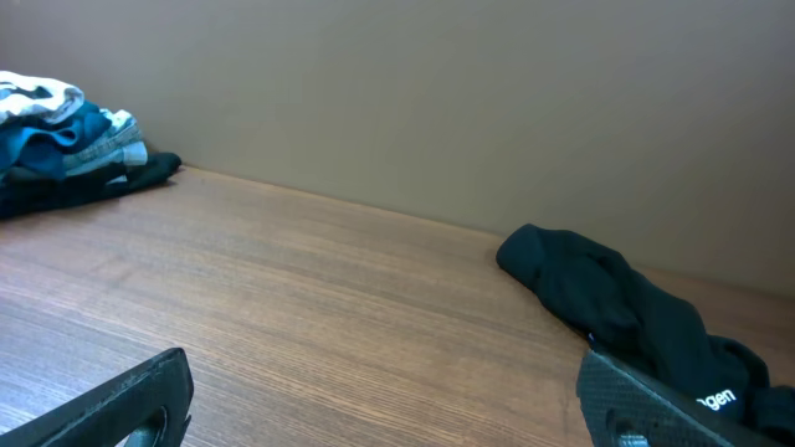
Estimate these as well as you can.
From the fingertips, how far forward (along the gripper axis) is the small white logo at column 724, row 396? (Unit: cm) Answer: 15.9 cm
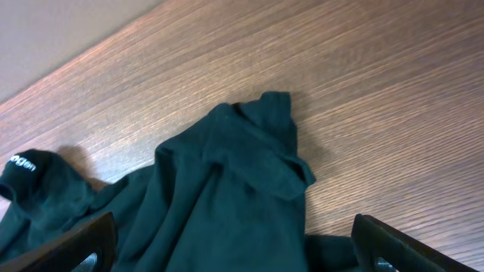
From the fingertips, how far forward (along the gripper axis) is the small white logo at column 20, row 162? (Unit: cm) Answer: 17.2 cm
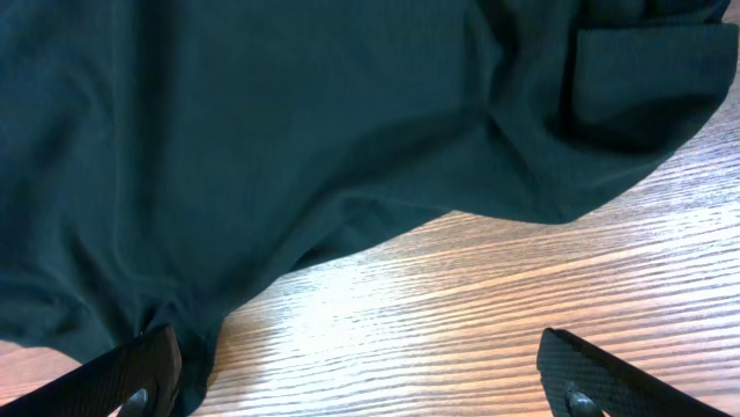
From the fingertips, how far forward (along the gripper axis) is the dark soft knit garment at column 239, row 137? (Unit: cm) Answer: 14.9 cm
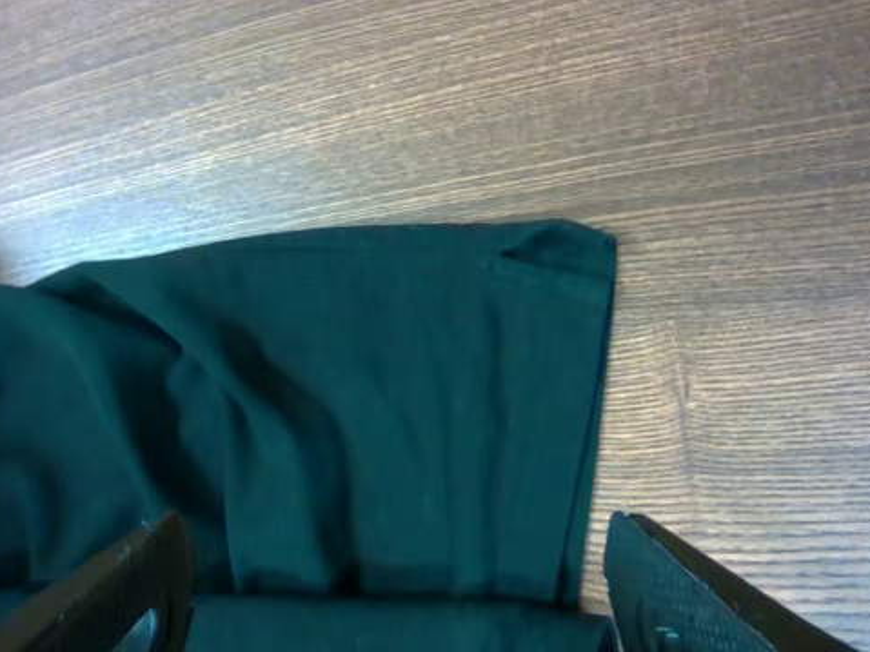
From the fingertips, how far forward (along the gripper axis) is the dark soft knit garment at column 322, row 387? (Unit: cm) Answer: 14.7 cm
